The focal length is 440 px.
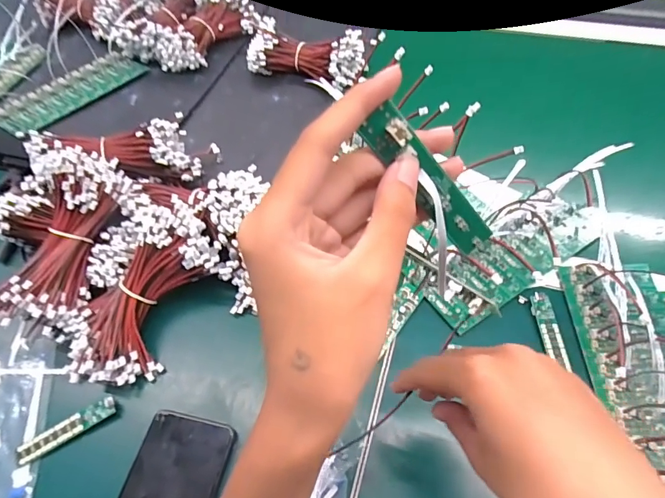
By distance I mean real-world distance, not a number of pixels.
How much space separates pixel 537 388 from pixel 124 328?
13.30 inches

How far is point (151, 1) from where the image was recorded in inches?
25.92

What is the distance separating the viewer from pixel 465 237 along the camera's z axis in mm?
207

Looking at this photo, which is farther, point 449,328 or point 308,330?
point 449,328

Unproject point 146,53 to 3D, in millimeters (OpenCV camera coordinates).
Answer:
(-261, -275, 622)

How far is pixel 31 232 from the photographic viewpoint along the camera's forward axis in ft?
1.45

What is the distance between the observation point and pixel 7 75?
607 mm

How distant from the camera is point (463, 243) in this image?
0.688 feet

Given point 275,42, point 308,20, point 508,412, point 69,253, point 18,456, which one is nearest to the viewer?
point 508,412

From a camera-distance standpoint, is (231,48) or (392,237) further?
(231,48)

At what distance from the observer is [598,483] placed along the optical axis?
16.3 centimetres

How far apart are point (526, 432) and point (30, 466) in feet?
1.26

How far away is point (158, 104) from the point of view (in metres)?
0.59

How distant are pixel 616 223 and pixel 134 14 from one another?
0.70 metres

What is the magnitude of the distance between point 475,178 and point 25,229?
0.47 metres

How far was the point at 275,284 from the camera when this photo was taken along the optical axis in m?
0.16

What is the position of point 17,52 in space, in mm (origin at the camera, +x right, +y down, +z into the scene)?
(-453, -282, 636)

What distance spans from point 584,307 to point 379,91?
1.089ft

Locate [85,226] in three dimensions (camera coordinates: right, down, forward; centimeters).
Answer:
(-23.2, -2.1, 41.6)

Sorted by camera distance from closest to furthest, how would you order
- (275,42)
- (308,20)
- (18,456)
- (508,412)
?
(508,412), (18,456), (275,42), (308,20)

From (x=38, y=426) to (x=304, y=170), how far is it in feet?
1.20

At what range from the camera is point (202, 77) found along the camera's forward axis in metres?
0.62
